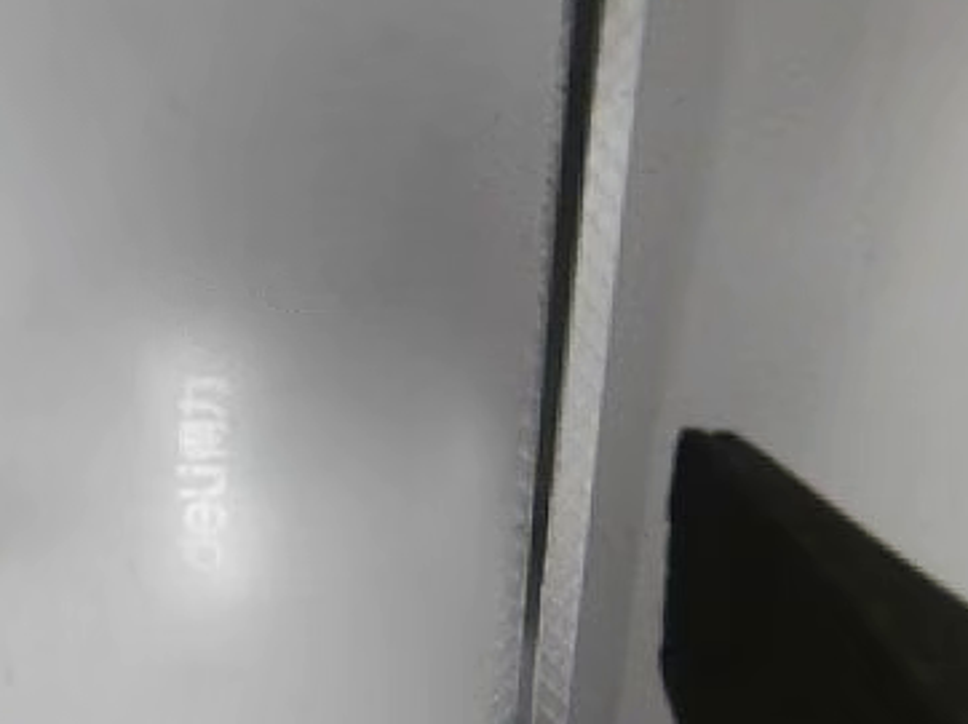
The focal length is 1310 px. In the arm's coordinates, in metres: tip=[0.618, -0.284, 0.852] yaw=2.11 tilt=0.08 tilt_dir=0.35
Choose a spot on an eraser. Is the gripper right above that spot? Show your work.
Eraser: at (209, 305)
Spot straight below the gripper: (295, 463)
Offset right in the picture ≈ -0.007 m
Offset up in the picture ≈ 0.017 m
Picture right, in the arm's axes = (cos(yaw), sin(yaw)) = (cos(2.11), sin(2.11)) = (-0.513, 0.858)
Picture up, in the arm's axes = (-sin(yaw), cos(yaw)) = (-0.858, -0.513)
Move = offset right × picture right + offset up × picture up = -0.007 × (-0.513, 0.858) + 0.017 × (-0.858, -0.513) = (-0.011, -0.015) m
Goal = tip + move = (0.618, -0.284) + (-0.011, -0.015) = (0.607, -0.299) m
Length of the move = √((-0.011)² + (-0.015)²) = 0.019 m
Lined up (within 0.02 m)? 0.019 < 0.02, so yes
